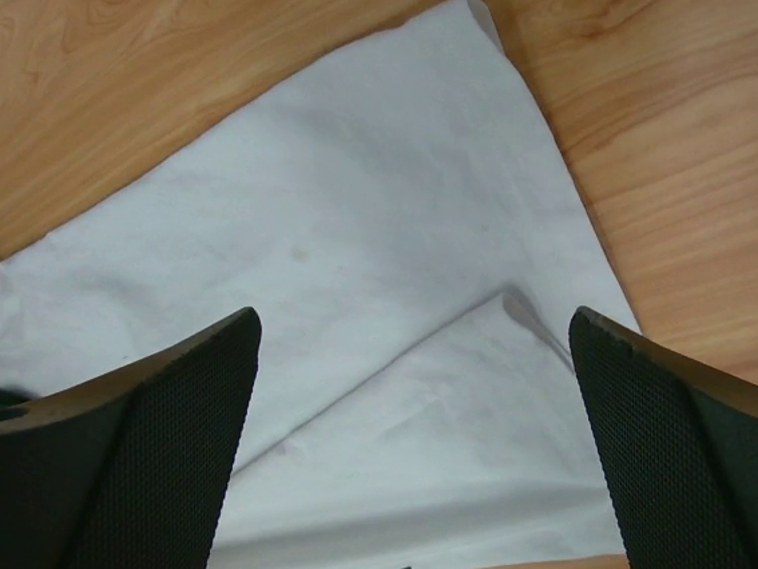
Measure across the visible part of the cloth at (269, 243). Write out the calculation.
Physical span ≈ 17.2 cm
Edges: (218, 124), (337, 401)
Span in the image = sqrt((337 - 218)^2 + (401 - 124)^2) = 301 px
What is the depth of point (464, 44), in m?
0.21
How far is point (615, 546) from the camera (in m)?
0.30
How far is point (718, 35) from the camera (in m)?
0.19
